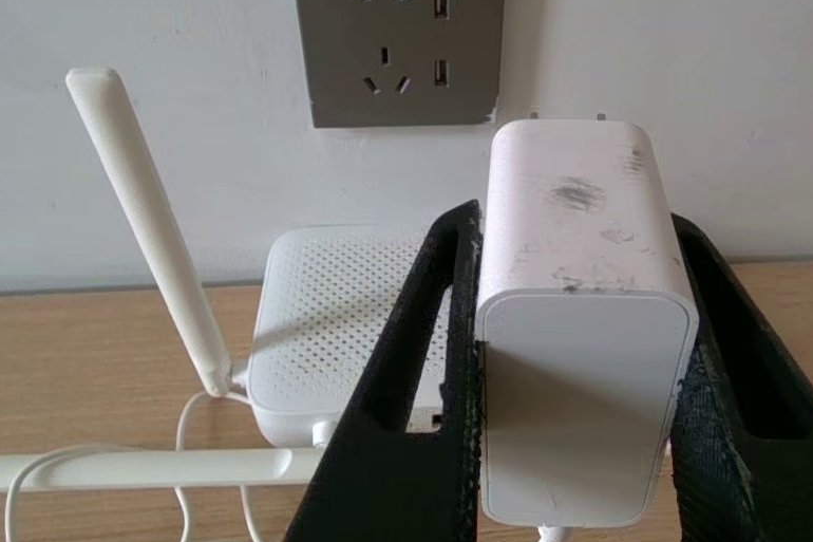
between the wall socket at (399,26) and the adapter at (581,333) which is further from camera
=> the wall socket
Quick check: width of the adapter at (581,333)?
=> 3.0 cm
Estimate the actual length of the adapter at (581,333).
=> 7.3 cm
